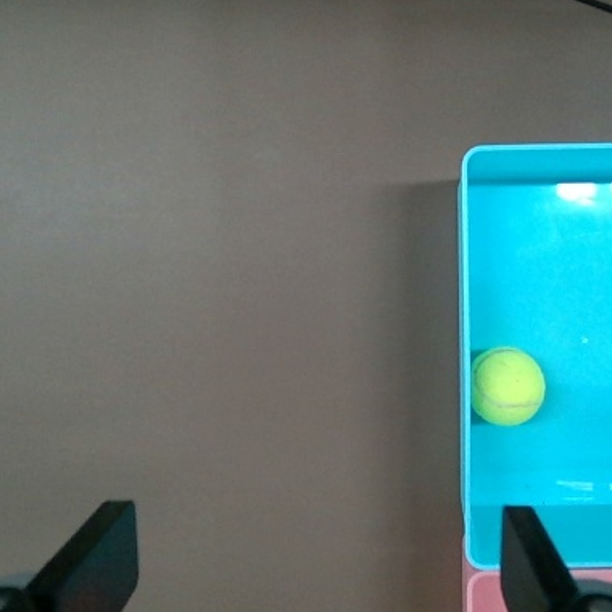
### After a vertical flip of this frame, where would the tennis ball appear: left or right? Answer in JSON.
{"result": "right"}

### If this photo were rotated 180 degrees, which side would the tennis ball be on, right or left? Answer in JSON.
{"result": "left"}

